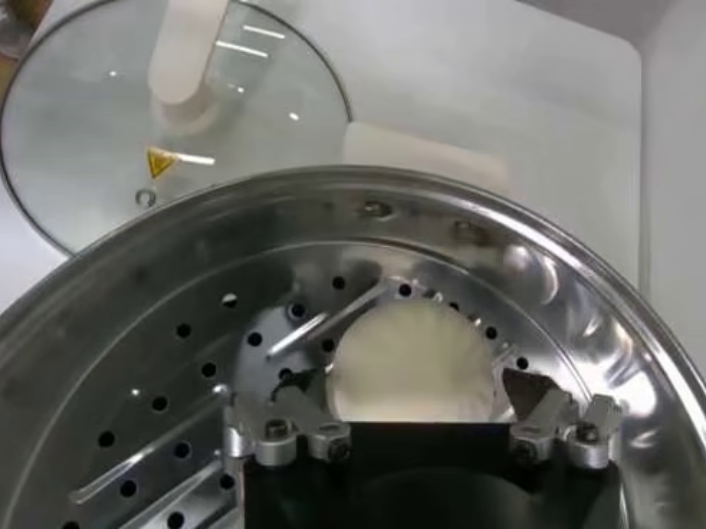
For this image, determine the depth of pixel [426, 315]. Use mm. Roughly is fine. 235mm
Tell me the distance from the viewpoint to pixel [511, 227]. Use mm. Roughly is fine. 187mm
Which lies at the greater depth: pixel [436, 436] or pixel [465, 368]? pixel [465, 368]
